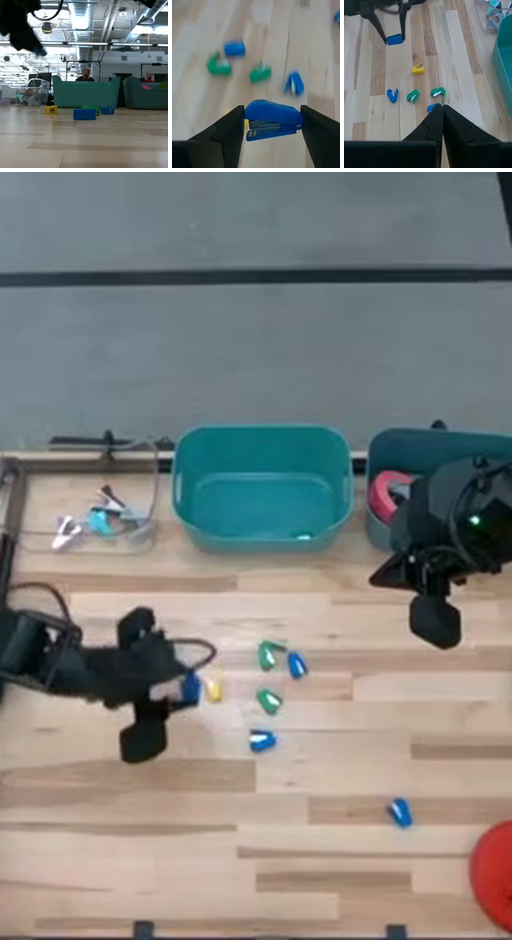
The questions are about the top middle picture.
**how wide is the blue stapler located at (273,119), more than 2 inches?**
No.

